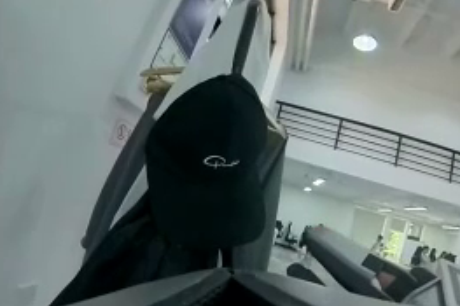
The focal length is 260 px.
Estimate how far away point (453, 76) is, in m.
6.156
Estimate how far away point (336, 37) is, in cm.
666.4
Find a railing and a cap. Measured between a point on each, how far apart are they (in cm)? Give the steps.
Railing: at (315, 126), depth ≈ 647.6 cm
Cap: at (205, 146), depth ≈ 33.2 cm
Offset across the image ≈ 224.4 cm
Depth offset = 647.6 - 33.2 = 614.4 cm
Straight-line distance = √(offset across the image² + depth offset²) = √(224.4² + 614.4²) = 654.1 cm
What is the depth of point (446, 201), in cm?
546.1
